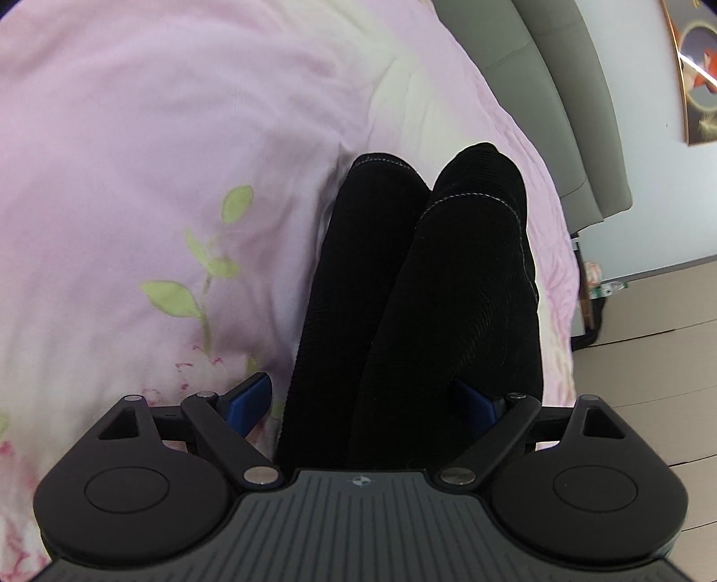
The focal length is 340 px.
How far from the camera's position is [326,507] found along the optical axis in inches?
2.05

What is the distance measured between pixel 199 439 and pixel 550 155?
4.590 feet

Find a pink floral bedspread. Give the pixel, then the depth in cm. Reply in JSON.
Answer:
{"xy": [157, 157], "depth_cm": 11.5}

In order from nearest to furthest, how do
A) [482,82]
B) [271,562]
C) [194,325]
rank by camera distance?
[271,562] < [194,325] < [482,82]

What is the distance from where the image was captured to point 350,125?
20.5 cm

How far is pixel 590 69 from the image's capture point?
77.6 centimetres

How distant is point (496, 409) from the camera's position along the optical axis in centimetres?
9.0

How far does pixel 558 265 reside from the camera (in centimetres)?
96.8

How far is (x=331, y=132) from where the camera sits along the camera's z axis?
19.2 centimetres

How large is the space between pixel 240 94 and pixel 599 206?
5.506ft

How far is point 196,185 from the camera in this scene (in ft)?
0.43

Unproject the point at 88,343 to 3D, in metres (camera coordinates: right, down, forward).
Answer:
(-0.093, 0.015, 0.085)

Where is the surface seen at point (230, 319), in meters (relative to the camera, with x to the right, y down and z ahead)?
(-0.058, 0.009, 0.139)

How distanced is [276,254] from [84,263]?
94 millimetres

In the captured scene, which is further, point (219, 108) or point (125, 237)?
point (219, 108)

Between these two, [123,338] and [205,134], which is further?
[205,134]

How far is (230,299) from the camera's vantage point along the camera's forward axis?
0.14m

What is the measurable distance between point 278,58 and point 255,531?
0.24 metres

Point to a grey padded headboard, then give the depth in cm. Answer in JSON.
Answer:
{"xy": [560, 112], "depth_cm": 93.3}
